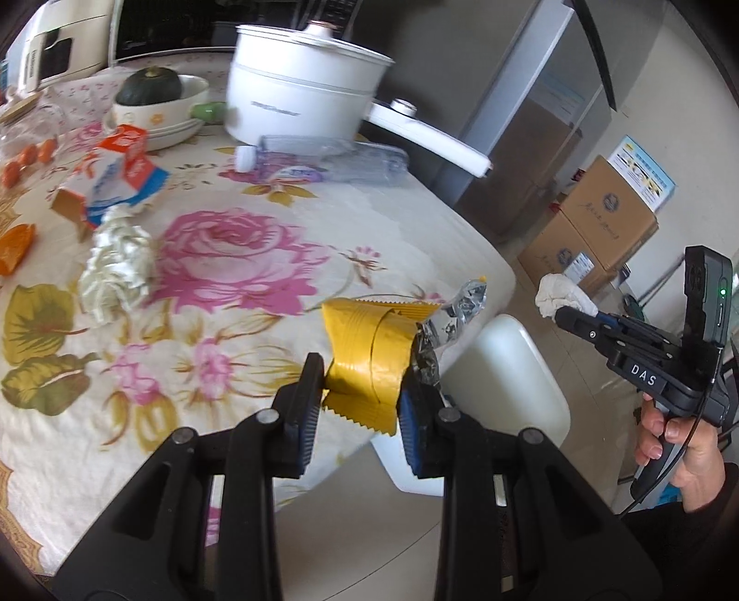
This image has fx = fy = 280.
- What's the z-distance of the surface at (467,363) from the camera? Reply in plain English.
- Along the camera's viewing axis, the surface at (467,363) is 47.0 centimeters out.
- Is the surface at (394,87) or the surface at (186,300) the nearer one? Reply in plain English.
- For the surface at (394,87) versus the surface at (186,300), closer to the camera is the surface at (186,300).
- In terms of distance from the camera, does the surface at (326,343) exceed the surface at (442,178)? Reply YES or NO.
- NO
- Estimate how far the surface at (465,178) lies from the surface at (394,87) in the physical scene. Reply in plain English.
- The real-world distance between the surface at (394,87) and the surface at (465,178) is approximately 30.2 centimeters.
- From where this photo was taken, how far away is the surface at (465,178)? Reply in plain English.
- From the lens, the surface at (465,178) is about 50.4 centimeters away.
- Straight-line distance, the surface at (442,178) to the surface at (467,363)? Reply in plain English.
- The segment joining the surface at (442,178) and the surface at (467,363) has a length of 37.6 centimeters.
